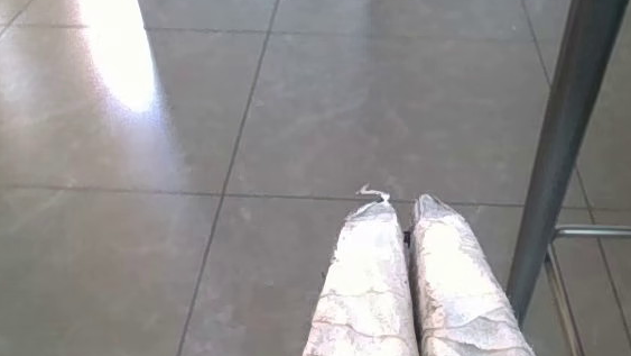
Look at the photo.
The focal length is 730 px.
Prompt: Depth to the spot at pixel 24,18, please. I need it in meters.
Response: It's 1.75 meters away.

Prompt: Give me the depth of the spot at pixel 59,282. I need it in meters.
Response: Approximately 1.05 meters.

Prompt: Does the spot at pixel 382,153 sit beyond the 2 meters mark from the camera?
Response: nope

